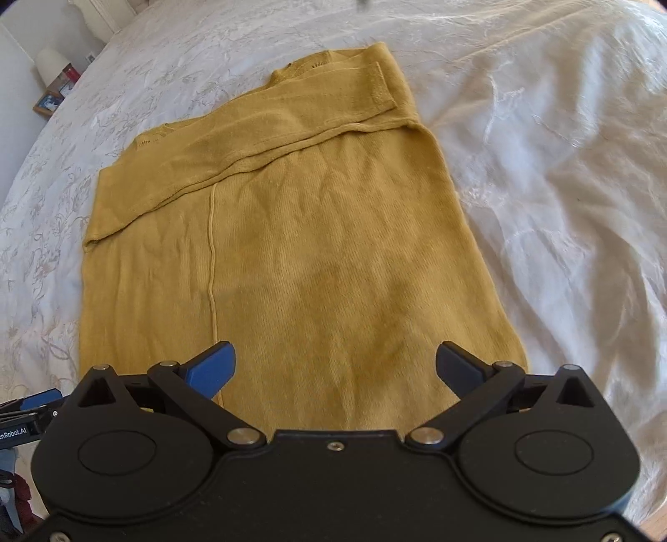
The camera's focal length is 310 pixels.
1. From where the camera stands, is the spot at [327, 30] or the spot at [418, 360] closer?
The spot at [418, 360]
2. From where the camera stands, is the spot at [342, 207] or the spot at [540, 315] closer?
The spot at [540, 315]
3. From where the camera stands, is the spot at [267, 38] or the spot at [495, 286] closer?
The spot at [495, 286]
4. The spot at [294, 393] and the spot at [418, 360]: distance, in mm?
74 millimetres
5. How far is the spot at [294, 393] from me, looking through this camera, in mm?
171 millimetres
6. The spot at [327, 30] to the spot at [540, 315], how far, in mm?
438 millimetres
